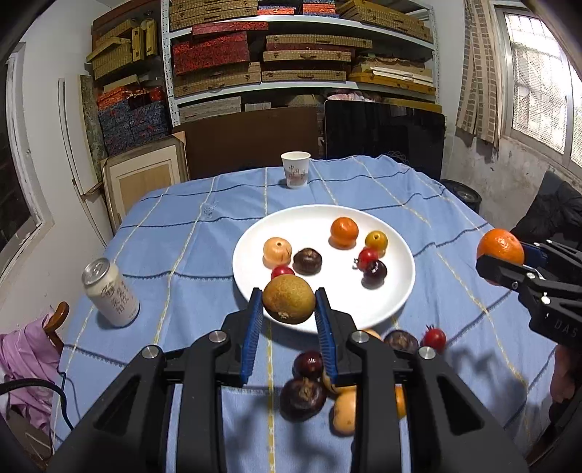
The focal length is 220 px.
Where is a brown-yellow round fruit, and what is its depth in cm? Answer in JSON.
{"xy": [288, 299], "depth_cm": 10.9}
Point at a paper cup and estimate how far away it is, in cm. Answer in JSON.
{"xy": [295, 169], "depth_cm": 52.2}
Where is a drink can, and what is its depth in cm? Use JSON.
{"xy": [110, 293], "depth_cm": 21.6}
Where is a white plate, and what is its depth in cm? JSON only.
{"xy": [400, 291], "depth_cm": 25.1}
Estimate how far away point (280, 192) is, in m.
0.546
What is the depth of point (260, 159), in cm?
130.2
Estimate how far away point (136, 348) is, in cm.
22.0
